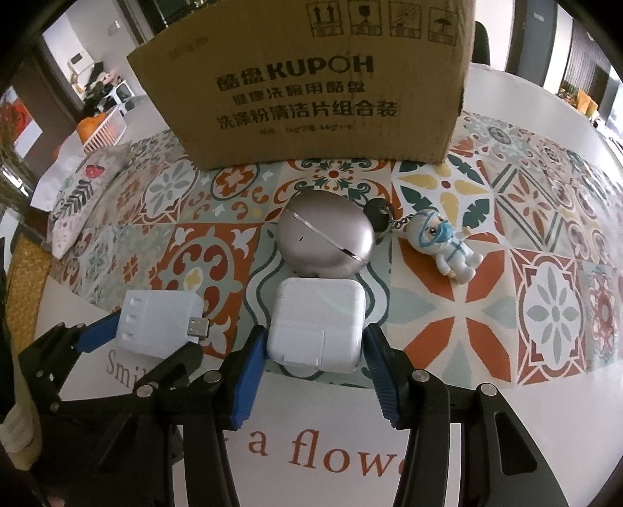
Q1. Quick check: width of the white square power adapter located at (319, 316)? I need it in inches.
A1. My estimate is 1.7 in.

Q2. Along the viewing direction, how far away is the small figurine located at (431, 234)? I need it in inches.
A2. 4.8 in.

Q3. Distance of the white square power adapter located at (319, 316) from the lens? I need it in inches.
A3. Depth: 4.3 in.

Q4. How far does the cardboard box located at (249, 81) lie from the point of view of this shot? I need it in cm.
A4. Depth: 11.8 cm.

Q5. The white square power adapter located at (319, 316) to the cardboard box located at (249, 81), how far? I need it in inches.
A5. About 6.0 in apart.

